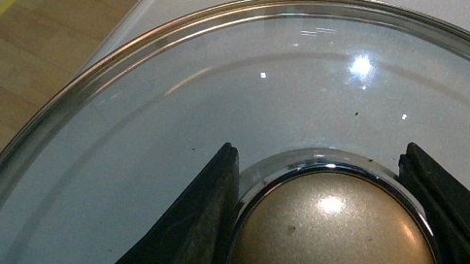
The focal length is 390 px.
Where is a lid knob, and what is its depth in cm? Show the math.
Location: (332, 248)
Endpoints: (237, 237), (425, 237)
Size in pixels = 425 - 237 = 188 px
Real size ≈ 3.8 cm
Distance = focal length * real size / size in pixels = 390 * 3.8 / 188 = 7.9 cm
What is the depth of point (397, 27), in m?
0.183
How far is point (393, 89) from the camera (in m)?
0.177
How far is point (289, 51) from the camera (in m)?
0.188
